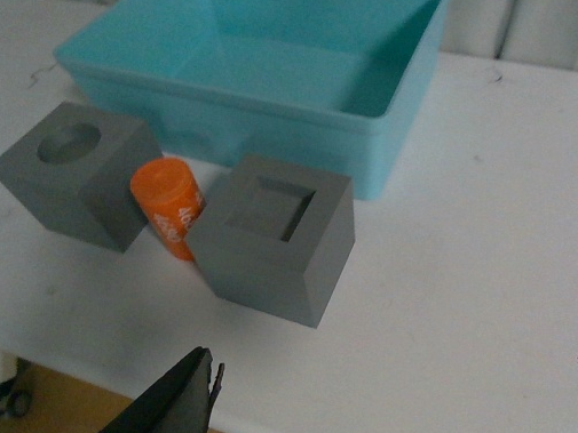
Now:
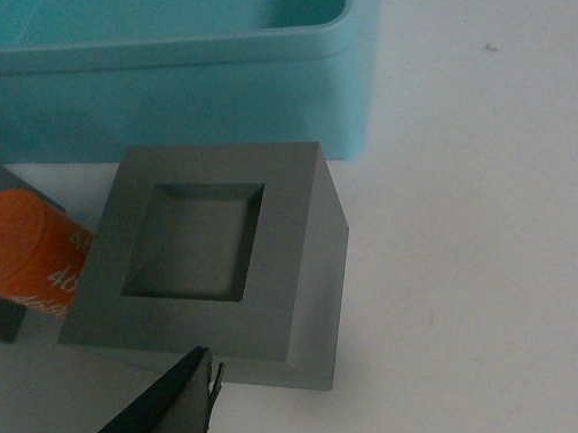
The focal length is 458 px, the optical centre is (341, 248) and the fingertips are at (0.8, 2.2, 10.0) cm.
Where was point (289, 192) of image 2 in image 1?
[327, 197]
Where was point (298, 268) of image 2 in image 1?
[322, 234]
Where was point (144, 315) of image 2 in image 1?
[235, 236]
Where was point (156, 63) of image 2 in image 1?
[265, 112]
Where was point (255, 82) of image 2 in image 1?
[323, 138]
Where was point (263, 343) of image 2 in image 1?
[294, 262]
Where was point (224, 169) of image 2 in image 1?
[295, 178]
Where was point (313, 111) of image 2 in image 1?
[353, 163]
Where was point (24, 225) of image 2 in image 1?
[177, 178]
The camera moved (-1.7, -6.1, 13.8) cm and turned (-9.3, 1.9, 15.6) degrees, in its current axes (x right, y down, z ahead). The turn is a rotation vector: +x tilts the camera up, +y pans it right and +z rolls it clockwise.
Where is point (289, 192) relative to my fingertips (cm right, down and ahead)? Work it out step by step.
In image 1: (327, 197)
Lens distortion: small
Without the rotation = (327, 197) rotated by (9.3, -1.9, -15.6) degrees = (287, 128)
Shift in y = 128 − 192 = -64 px
Pixels from centre = 128 − 248 = -120 px
Depth = (focal length × move down − pixels from centre × move ahead) ÷ shift = (458 × (-6.1) − (-120) × 13.8) ÷ (-64) = (-2793.8 − (-1656)) ÷ (-64) = -1137.8 ÷ (-64) = 17.8 cm
Right of the camera = (x − centre x) × depth ÷ focal length = (289 − 341) × 17.8 ÷ 458 = -2.0 cm
Down from the camera = (y − centre y) × depth ÷ focal length = (192 − 248) × 17.8 ÷ 458 = -2.2 cm
From the fingertips = (right, down, depth) − fingertips = (-2.0, -2.2, 17.8) − (0.8, 2.2, 10.0) = (-2.8, -4.4, 7.8) cm
Between the fingers? no
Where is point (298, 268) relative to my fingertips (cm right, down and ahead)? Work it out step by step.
In image 1: (322, 234)
Lens distortion: small
Without the rotation = (322, 234) rotated by (9.3, -1.9, -15.6) degrees = (293, 167)
Shift in y = 167 − 268 = -101 px
Pixels from centre = 167 − 248 = -81 px
Depth = (focal length × move down − pixels from centre × move ahead) ÷ shift = (458 × (-6.1) − (-81) × 13.8) ÷ (-101) = (-2793.8 − (-1117.8)) ÷ (-101) = -1676 ÷ (-101) = 16.6 cm
Right of the camera = (x − centre x) × depth ÷ focal length = (298 − 341) × 16.6 ÷ 458 = -1.6 cm
Down from the camera = (y − centre y) × depth ÷ focal length = (268 − 248) × 16.6 ÷ 458 = 0.7 cm
From the fingertips = (right, down, depth) − fingertips = (-1.6, 0.7, 16.6) − (0.8, 2.2, 10.0) = (-2.4, -1.5, 6.6) cm
Between the fingers? no
